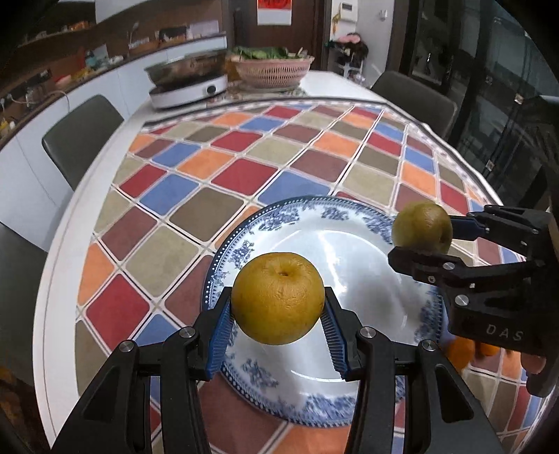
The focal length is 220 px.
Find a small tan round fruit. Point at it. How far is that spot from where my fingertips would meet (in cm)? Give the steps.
Where the fingertips would meet: at (277, 293), depth ≈ 13.1 cm
Small tan round fruit: at (278, 290), depth ≈ 8.5 cm
Forward = object depth - fingertip depth = 8.5 - 13.1 = -4.6 cm
Right of the fingertips ≈ 0.1 cm
Down from the fingertips ≈ -1.3 cm
Distance = sqrt(forward^2 + right^2 + down^2) = sqrt((-4.6)^2 + 0.1^2 + (-1.3)^2) = 4.8 cm
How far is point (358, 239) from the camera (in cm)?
20.6
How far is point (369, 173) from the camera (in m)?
0.281
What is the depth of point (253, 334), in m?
0.088
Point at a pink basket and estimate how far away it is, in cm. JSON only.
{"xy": [257, 73], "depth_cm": 44.5}
